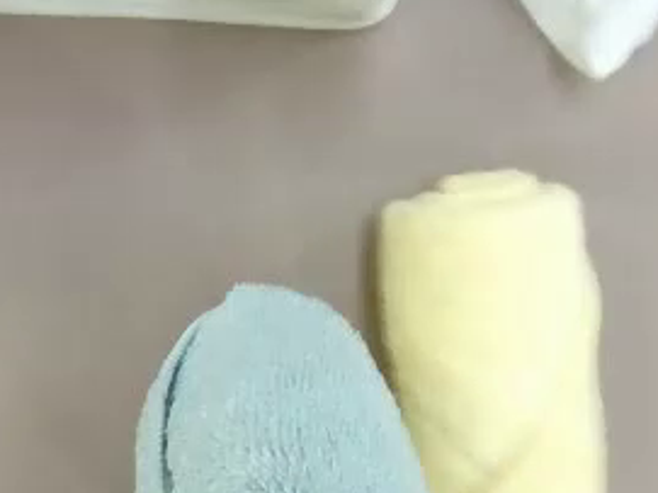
Seen from the camera, of pixel <120, 348> and pixel <481, 224> the further one is pixel <120, 348>.
The distance between the camera and pixel <598, 132> comes out to 39.6 centimeters.
The distance between the camera and pixel <489, 23> comes out to 38.4 centimeters.
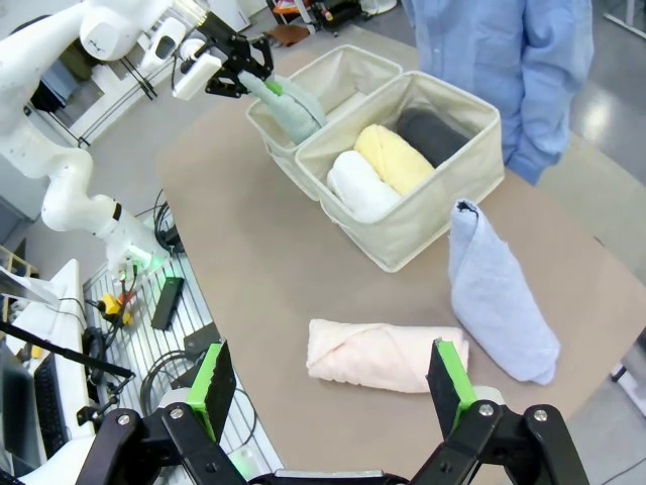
Seen from the camera, of pixel <79, 429> and pixel <189, 36> the further one is pixel <79, 429>.
The distance between the camera and pixel <310, 56> comes out to 102.3 centimeters.
The distance between the camera and pixel <322, 98> comes out to 79.2 centimeters.
